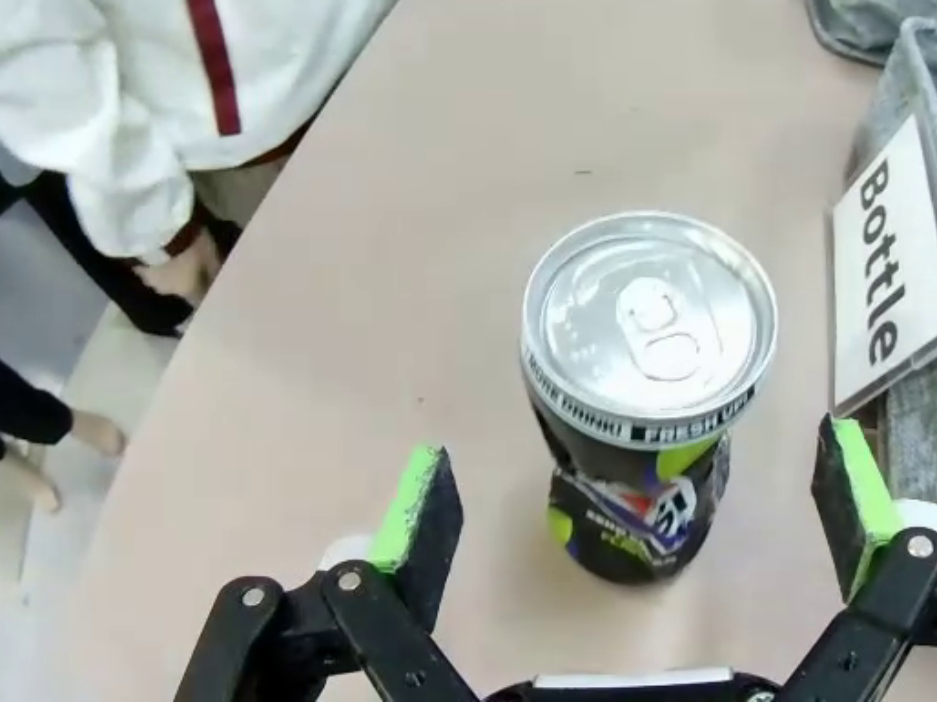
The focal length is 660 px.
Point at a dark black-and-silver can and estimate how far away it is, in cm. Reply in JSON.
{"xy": [649, 310], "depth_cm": 13.4}
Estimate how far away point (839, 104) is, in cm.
36.3
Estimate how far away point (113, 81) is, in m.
0.42
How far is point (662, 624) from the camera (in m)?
0.21
